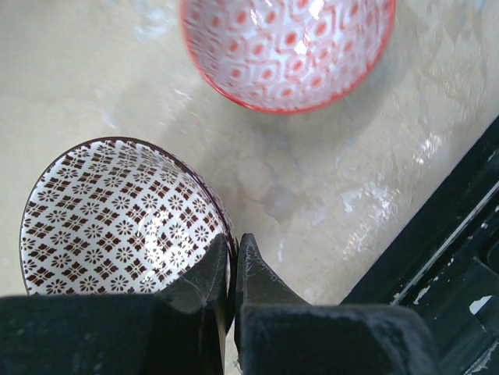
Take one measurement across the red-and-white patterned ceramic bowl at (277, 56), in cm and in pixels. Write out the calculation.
Physical size ≈ 10.4 cm
Edge pixels: (191, 56), (380, 56)
Size in pixels = 380 − 191 = 189 px
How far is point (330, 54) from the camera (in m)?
0.204
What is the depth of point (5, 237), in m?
0.256
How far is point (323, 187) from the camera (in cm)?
22.7
